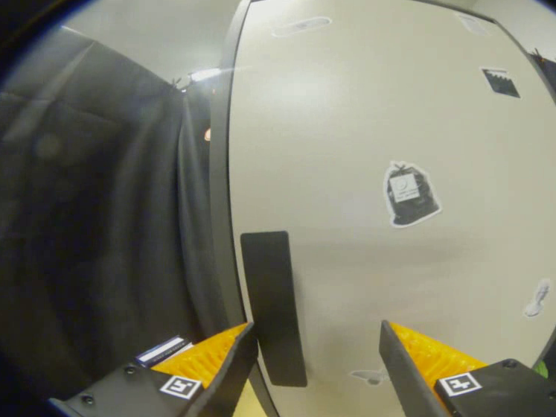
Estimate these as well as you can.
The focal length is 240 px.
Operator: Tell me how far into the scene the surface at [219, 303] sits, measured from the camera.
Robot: 74.3 centimeters
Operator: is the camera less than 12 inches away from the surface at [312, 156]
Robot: Yes
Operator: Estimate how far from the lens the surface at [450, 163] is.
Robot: 17.1 centimeters
